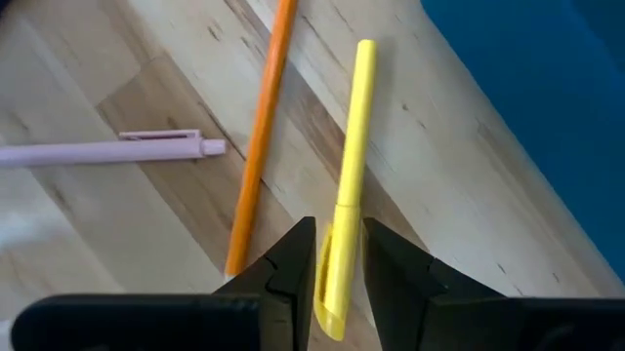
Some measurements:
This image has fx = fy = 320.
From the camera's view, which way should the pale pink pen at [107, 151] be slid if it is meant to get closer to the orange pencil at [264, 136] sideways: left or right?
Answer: right
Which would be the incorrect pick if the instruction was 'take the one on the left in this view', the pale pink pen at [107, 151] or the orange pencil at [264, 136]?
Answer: the orange pencil
